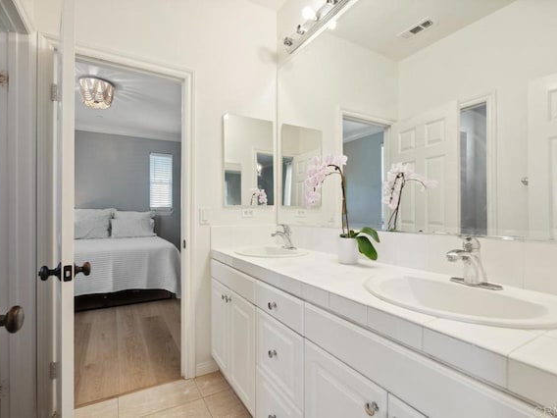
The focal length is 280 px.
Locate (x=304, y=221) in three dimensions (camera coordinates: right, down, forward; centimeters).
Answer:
(19, 9, 204)

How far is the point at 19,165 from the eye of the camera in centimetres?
135

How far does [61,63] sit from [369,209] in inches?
60.7

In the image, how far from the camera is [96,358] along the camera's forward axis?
2063mm

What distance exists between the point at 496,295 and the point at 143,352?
2.36 meters

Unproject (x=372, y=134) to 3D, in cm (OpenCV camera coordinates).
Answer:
(52, -41, 155)

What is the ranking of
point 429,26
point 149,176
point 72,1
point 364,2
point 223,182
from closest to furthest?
point 72,1, point 429,26, point 364,2, point 223,182, point 149,176

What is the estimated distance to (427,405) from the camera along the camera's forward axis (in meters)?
0.64

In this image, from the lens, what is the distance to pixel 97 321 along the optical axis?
277 cm

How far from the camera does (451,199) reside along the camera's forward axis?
3.98 ft

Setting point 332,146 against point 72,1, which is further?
point 332,146

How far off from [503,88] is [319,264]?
40.2 inches

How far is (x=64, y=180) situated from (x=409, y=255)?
1451mm

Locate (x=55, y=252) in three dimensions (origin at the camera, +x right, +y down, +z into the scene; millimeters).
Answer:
(-1165, 228, 1392)

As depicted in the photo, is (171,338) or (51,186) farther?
(171,338)

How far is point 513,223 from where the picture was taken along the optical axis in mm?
1025

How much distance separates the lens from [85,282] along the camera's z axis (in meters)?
2.99

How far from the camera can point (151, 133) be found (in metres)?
5.06

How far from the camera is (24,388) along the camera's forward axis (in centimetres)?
137

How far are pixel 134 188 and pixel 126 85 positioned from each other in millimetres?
2191

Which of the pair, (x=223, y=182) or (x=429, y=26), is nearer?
(x=429, y=26)

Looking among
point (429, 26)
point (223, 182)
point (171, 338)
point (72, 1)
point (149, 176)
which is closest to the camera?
point (72, 1)

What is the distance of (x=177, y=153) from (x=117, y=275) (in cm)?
284
